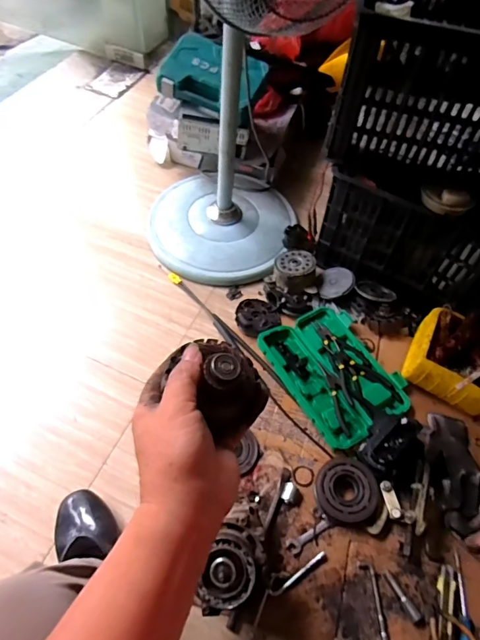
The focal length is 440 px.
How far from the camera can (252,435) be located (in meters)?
0.875

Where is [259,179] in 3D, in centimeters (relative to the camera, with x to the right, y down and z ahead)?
(5.6, -40.6, 127.5)

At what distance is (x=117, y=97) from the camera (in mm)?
1585

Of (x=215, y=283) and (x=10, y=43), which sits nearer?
(x=215, y=283)

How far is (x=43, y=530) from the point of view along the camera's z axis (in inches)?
30.40

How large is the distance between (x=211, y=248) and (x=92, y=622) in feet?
3.078

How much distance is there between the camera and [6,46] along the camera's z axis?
2.067 m

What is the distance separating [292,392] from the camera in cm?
91.0

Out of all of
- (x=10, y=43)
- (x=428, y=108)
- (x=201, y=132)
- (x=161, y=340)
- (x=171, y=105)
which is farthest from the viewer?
(x=10, y=43)

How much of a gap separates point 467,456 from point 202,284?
2.243 feet

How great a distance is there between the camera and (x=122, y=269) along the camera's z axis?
1127 mm

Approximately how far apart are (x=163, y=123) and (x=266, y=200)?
370mm

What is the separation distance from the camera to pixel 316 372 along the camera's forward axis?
94.9cm

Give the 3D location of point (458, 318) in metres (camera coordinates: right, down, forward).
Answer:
(0.465, -0.004, 0.937)

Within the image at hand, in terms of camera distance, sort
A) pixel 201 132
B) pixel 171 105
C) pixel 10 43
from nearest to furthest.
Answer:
pixel 201 132, pixel 171 105, pixel 10 43

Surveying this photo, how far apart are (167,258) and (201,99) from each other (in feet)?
1.339

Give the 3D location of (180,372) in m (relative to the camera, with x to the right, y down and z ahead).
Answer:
(-0.043, 0.038, 0.319)

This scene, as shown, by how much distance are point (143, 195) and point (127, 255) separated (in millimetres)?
216

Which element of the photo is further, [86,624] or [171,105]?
[171,105]

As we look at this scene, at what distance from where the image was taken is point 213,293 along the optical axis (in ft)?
3.543

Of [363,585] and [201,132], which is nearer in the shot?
[363,585]

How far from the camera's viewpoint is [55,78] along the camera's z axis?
1642 millimetres

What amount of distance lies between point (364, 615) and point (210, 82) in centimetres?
117.6
